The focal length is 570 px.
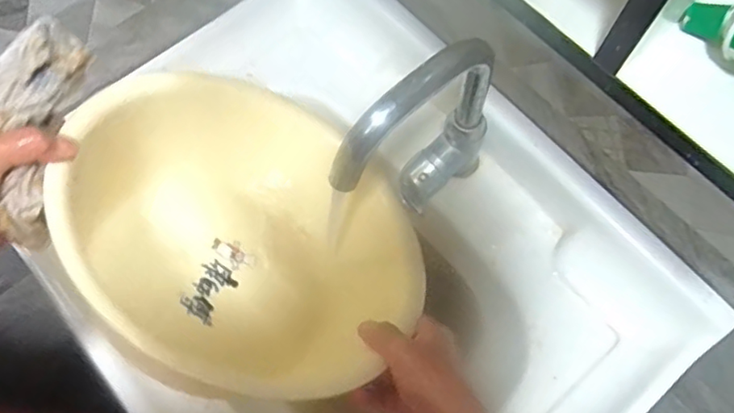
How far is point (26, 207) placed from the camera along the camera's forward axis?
0.365 metres

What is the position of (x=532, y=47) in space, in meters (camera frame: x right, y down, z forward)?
(0.153, -0.147, 0.528)

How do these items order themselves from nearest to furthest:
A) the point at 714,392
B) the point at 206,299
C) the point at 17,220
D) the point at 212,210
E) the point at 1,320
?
1. the point at 17,220
2. the point at 206,299
3. the point at 212,210
4. the point at 714,392
5. the point at 1,320

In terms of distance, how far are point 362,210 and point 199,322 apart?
19.1 cm

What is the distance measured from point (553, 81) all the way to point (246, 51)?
1.181 feet

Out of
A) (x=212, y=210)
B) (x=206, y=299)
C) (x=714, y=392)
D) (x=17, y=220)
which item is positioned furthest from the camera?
(x=714, y=392)

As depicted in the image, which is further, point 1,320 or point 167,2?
point 1,320

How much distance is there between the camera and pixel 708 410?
2.248 feet

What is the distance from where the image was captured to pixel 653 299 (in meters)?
0.561

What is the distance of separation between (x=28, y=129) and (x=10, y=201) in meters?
0.048

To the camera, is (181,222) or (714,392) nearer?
(181,222)

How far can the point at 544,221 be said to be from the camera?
0.621 meters

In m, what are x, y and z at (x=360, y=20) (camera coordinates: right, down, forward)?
(-0.008, -0.224, 0.691)

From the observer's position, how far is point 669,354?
53.7 centimetres

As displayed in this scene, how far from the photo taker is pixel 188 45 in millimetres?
659

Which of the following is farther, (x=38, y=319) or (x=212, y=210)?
(x=38, y=319)

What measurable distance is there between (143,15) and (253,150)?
183 millimetres

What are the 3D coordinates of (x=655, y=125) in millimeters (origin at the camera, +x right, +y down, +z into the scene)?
(156, -44, 310)

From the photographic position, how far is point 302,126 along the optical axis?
0.602 meters

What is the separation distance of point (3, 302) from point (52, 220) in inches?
20.77

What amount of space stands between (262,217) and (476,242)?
0.740ft

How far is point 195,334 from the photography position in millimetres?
483

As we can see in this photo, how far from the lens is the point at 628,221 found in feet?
1.941
